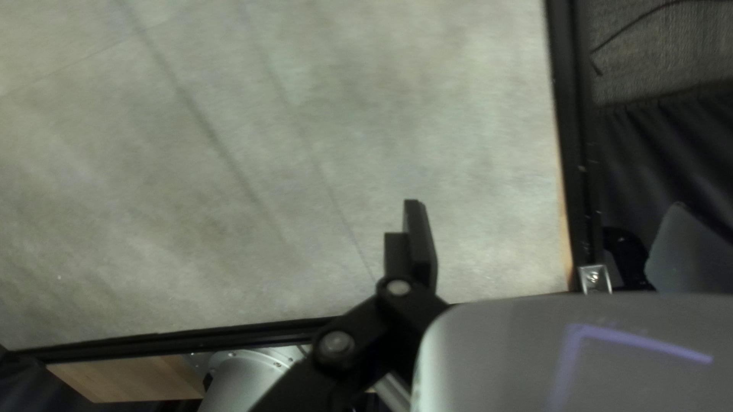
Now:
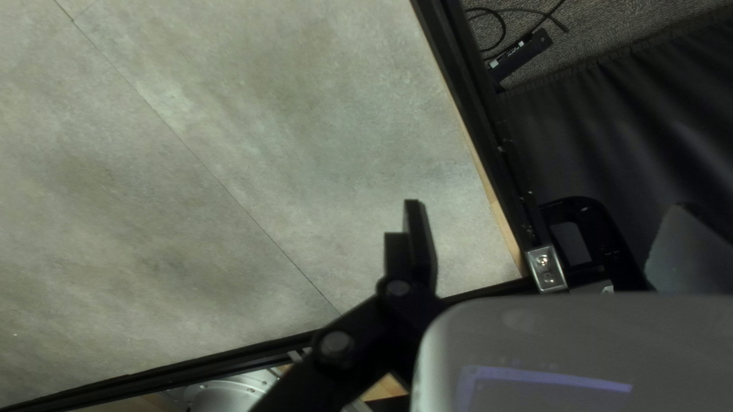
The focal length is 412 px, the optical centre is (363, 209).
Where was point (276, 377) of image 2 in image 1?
[302, 355]
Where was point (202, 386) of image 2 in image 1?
[230, 354]
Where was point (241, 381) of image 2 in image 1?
[269, 354]
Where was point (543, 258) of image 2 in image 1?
[593, 275]
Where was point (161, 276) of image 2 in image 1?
[225, 240]
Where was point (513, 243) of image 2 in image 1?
[568, 257]
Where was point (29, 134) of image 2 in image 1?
[149, 86]
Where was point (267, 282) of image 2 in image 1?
[326, 261]
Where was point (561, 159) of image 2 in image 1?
hidden
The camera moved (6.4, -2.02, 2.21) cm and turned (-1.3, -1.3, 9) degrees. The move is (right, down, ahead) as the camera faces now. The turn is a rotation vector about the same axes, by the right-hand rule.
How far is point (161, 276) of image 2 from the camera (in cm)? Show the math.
Same point in image 1: (225, 240)
Lens distortion: small
Corrected for the turn = (225, 240) rotated by (1.3, 1.3, -9) degrees = (241, 251)
Disparity in x = 241 - 161 = 80 px
Pixels from centre = 241 - 363 = -122 px
Depth = (focal length * move right - pixels from centre * move ahead) / disparity = (412 * 6.4 - (-122) * 2.21) / 80 = (2636.8 - (-269.62)) / 80 = 2906.42 / 80 = 36.3 cm
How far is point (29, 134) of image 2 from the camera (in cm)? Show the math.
Same point in image 1: (149, 86)
Lens distortion: small
Corrected for the turn = (149, 86) rotated by (1.3, 1.3, -9) degrees = (142, 111)
Disparity in x = 142 - 29 = 113 px
Pixels from centre = 142 - 363 = -221 px
Depth = (focal length * move right - pixels from centre * move ahead) / disparity = (412 * 6.4 - (-221) * 2.21) / 113 = (2636.8 - (-488.41)) / 113 = 3125.21 / 113 = 27.7 cm
